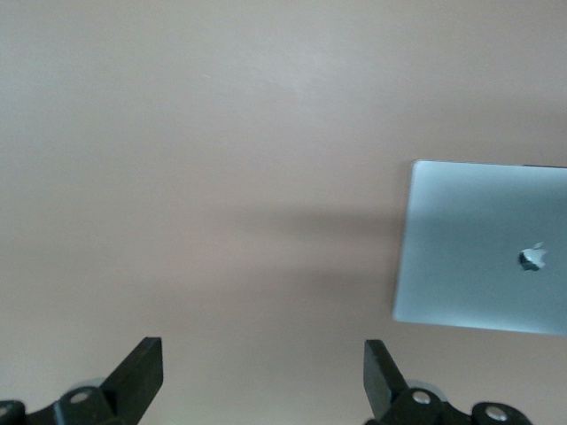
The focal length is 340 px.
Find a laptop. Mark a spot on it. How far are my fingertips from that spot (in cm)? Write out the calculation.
Where the fingertips would meet: at (264, 346), depth ≈ 16.4 cm
Laptop: at (482, 247), depth ≈ 41.5 cm
Ahead = object depth - fingertip depth = 41.5 - 16.4 = 25.1 cm
Right of the fingertips ≈ 24.9 cm
Down from the fingertips ≈ -2.4 cm
Straight-line distance = sqrt(ahead^2 + right^2 + down^2) = sqrt(25.1^2 + 24.9^2 + (-2.4)^2) = 35.4 cm
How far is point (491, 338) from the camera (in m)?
0.446
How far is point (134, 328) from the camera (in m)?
0.493
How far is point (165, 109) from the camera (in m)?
0.418
